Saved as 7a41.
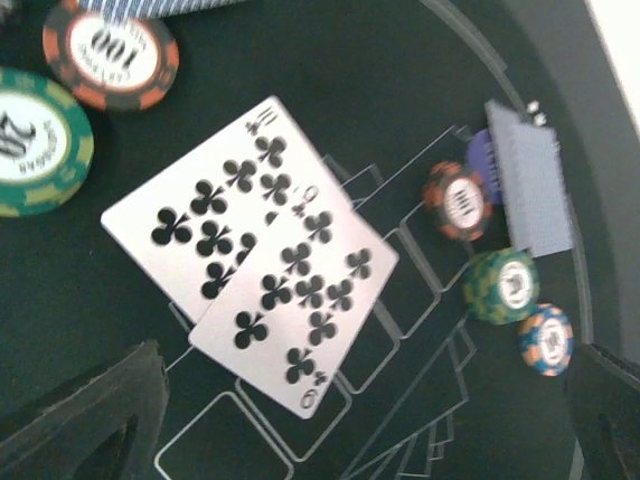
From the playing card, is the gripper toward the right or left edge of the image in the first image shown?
right

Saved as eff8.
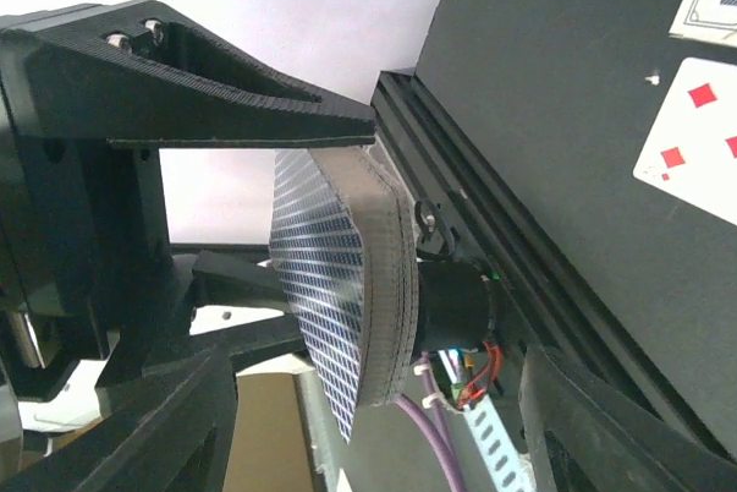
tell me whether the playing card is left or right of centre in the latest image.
right

